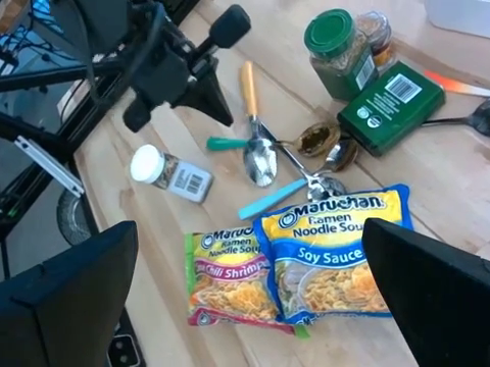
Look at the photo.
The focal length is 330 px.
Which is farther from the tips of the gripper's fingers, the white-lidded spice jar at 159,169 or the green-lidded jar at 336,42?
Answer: The white-lidded spice jar
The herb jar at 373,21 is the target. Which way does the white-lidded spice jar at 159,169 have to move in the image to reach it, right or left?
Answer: Right
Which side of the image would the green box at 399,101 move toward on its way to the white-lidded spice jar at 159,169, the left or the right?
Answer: Left
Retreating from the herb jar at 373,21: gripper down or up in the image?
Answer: Down
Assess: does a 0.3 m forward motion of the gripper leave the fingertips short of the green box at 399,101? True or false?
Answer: False
